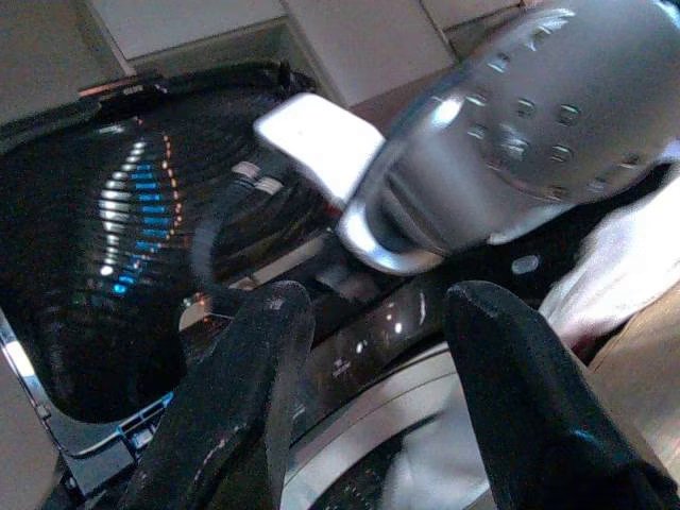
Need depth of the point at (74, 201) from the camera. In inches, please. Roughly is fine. roughly 19 inches
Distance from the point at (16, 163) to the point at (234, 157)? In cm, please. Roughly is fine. roughly 24 centimetres
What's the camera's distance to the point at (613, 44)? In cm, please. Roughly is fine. roughly 11 centimetres
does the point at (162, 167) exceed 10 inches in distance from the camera yes
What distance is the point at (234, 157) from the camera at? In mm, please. roughly 541 millimetres
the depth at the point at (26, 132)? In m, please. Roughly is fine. roughly 0.50 metres
